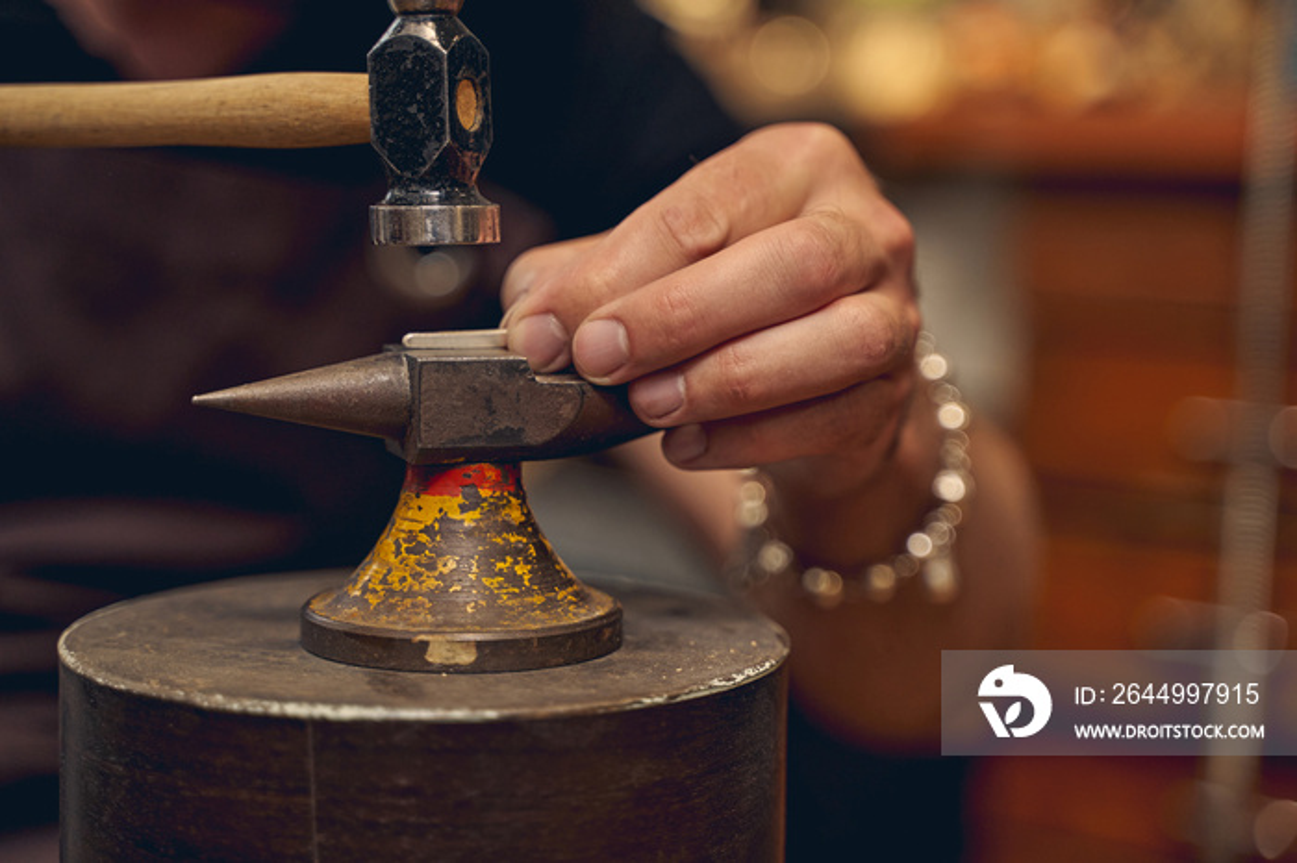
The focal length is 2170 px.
Could you figure out which of the spot at pixel <282, 347> and the yellow and red patina cone at <462, 586> is farther away? Answer in a sentence. The spot at pixel <282, 347> is deeper.
How far back from the lens is the conical anvil stand at <454, 508>? In centimetres, please. Tell me briefly. Roughly 45.8 centimetres from the viewpoint.
Checking: how far is the spot at pixel <458, 167> from my camera right now? In centimetres, please. Tell me briefly. Close to 46.1 centimetres.
For this image, determine the depth of the spot at pixel <634, 350>. In centimetres, please. Answer in a sentence. It's 46.3 centimetres away.
distance camera the spot at pixel <317, 100>
In centimetres, please. Answer in a sentence. It's about 46.4 centimetres away.
